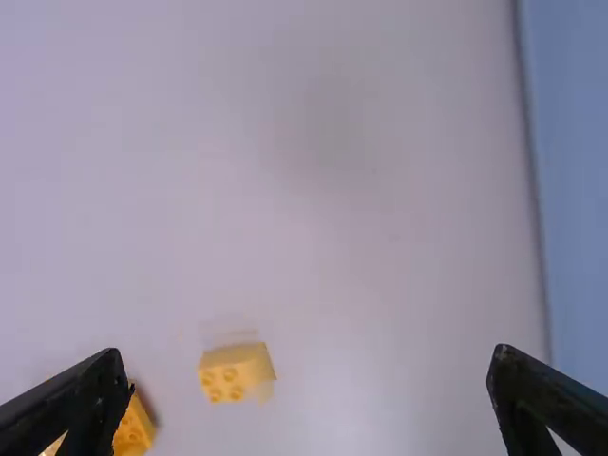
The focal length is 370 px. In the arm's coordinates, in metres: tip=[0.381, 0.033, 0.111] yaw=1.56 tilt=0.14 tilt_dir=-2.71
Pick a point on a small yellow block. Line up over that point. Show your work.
Small yellow block: at (233, 370)
Spot straight below the gripper: (322, 214)
Gap right in the picture ≈ -0.060 m
Gap up in the picture ≈ -0.107 m
Picture right, in the arm's axes = (cos(yaw), sin(yaw)) = (cos(1.56), sin(1.56)) = (0.011, 1.000)
Picture up, in the arm's axes = (-sin(yaw), cos(yaw)) = (-1.000, 0.011)
Move = gap right × picture right + gap up × picture up = -0.060 × (0.011, 1.000) + (-0.107) × (-1.000, 0.011) = (0.106, -0.061) m
New position = tip + move = (0.381, 0.033) + (0.106, -0.061) = (0.487, -0.028) m
Length of the move = √(0.106² + (-0.061)²) = 0.122 m
Lined up to begin with (within 0.02 m)? 0.122 ≥ 0.02, so no
